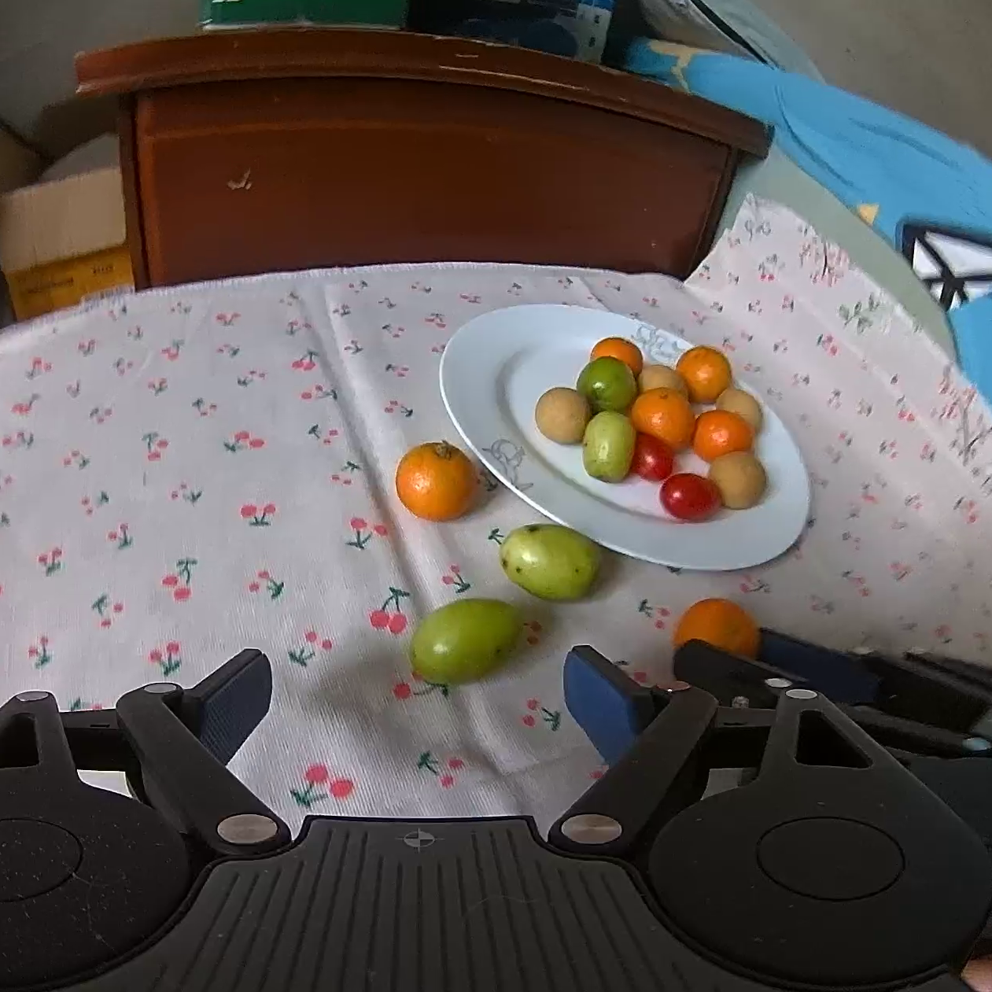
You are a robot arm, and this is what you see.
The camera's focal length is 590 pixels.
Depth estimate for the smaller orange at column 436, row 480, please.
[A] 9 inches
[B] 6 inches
[A]
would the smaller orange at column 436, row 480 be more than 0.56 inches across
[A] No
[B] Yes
[B]
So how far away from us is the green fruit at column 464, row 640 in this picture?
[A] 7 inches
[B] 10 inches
[A]
